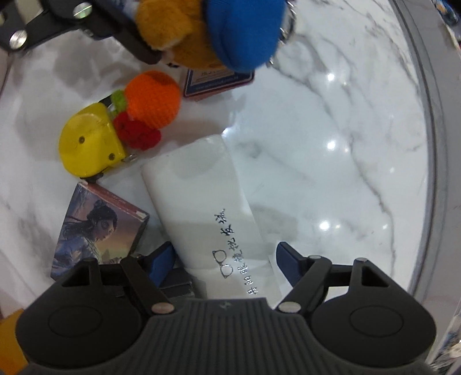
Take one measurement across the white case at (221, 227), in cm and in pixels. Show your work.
True size ~ 4.8 cm
Endpoints: (173, 246), (253, 215)
Apparent size = sqrt((253 - 173)**2 + (246 - 215)**2) = 86 px
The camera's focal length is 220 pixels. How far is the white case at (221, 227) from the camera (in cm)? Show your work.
Distance from the camera = focal length * true size / apparent size = 220 * 4.8 / 86 = 12.3 cm
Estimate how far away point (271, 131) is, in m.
0.164
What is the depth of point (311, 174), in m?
0.171
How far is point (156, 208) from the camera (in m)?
0.126
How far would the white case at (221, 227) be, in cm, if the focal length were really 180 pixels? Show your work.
Distance from the camera = focal length * true size / apparent size = 180 * 4.8 / 86 = 10.0 cm
